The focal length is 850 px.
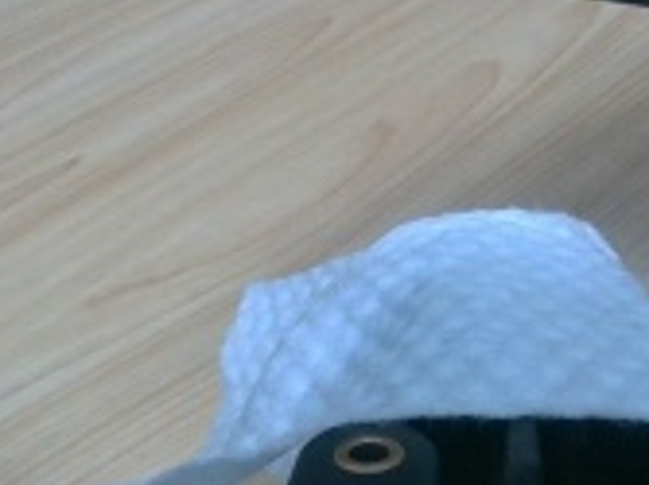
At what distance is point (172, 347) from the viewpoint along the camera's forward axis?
0.21 metres

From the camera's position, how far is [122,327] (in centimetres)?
21.5

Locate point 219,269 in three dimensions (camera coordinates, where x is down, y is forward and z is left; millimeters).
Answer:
(7, 223, 26)

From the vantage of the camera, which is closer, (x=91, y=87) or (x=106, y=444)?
(x=106, y=444)

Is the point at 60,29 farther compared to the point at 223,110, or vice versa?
the point at 60,29

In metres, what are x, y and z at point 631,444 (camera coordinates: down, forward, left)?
(0.019, 0.074, -0.028)

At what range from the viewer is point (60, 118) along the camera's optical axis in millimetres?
286

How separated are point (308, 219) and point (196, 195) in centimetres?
3.6

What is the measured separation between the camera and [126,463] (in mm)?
187

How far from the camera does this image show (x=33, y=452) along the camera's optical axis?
19.4cm

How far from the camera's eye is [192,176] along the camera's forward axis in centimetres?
25.2

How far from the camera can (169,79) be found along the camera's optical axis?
29.1 centimetres

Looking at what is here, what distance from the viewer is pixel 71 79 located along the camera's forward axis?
0.989ft

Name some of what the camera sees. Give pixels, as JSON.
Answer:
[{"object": "white wet wipe", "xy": [479, 327]}]

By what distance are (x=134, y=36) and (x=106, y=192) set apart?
0.09m

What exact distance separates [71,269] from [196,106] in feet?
0.23

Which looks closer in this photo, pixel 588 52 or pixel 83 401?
pixel 83 401

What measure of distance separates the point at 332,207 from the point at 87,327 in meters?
0.07
